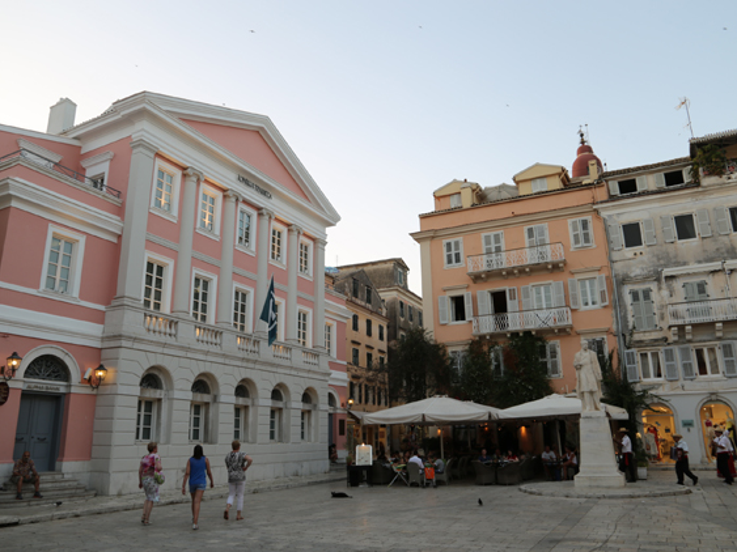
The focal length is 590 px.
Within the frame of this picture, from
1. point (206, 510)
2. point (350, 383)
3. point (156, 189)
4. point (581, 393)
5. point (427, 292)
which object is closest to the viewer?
point (206, 510)

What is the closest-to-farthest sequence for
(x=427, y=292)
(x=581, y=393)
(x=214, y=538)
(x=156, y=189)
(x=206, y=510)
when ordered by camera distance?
(x=214, y=538) < (x=206, y=510) < (x=581, y=393) < (x=156, y=189) < (x=427, y=292)

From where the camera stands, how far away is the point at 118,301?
688 inches

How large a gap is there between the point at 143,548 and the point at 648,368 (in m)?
23.6

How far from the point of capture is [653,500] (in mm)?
13140

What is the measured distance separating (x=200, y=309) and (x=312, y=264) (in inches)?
314

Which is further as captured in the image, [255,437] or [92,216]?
[255,437]

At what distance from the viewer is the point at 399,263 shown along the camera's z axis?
4787cm

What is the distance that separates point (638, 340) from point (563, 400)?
959 centimetres

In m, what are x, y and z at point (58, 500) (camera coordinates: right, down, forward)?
(-7.64, 5.53, 14.39)

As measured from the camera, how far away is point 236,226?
22731 millimetres

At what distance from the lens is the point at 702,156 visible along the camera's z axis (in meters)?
27.4

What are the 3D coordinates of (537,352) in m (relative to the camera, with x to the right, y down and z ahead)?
(7.82, 3.55, 27.67)

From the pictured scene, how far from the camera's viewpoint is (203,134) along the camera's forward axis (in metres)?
21.6

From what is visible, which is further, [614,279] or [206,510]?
[614,279]

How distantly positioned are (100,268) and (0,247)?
295cm

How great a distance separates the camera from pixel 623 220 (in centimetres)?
2852

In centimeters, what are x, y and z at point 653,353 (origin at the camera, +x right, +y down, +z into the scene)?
(1258, 344, 2649)

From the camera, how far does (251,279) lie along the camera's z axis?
76.9 feet

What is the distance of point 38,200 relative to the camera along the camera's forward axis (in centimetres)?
1589

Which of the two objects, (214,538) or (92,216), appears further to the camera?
(92,216)

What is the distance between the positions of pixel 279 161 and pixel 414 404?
12615mm

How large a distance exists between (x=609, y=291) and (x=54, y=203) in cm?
2319
